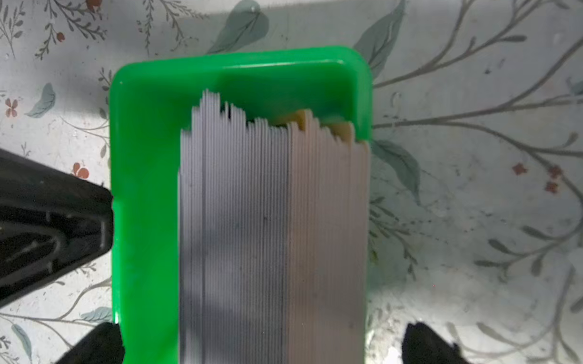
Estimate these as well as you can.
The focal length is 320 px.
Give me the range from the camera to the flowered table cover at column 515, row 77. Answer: The flowered table cover at column 515, row 77 lies at roughly 0.117 meters from the camera.
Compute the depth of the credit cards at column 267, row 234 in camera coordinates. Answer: The distance from the camera to the credit cards at column 267, row 234 is 0.096 meters.
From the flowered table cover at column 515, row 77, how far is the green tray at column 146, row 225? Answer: The distance separating the flowered table cover at column 515, row 77 and the green tray at column 146, row 225 is roughly 0.147 meters.
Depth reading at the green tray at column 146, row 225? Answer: The scene depth at the green tray at column 146, row 225 is 0.127 meters.
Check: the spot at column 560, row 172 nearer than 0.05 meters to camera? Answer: Nope
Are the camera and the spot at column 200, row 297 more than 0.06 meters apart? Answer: Yep
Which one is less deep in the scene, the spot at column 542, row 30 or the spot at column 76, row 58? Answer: Of the two, the spot at column 542, row 30 and the spot at column 76, row 58, the one nearest the camera is the spot at column 542, row 30.
